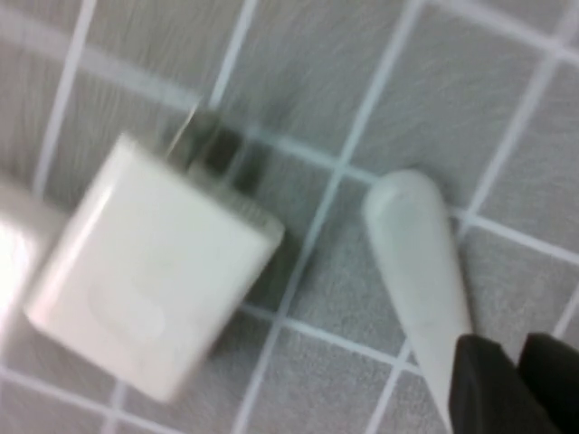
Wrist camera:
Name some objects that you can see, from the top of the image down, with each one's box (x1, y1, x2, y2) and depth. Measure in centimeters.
1. white plastic object: [25, 136, 283, 401], 13.6 cm
2. white plastic object: [363, 170, 471, 428], 15.6 cm
3. white plastic object: [0, 176, 66, 357], 14.0 cm

